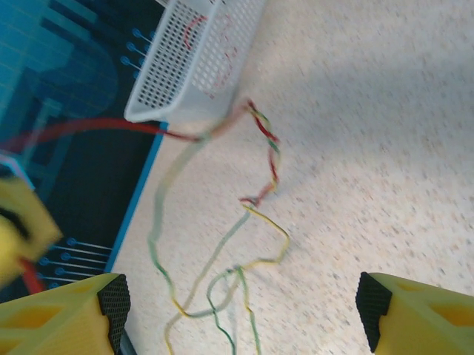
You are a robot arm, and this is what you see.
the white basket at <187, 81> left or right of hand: left
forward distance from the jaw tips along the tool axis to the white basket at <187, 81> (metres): 0.356
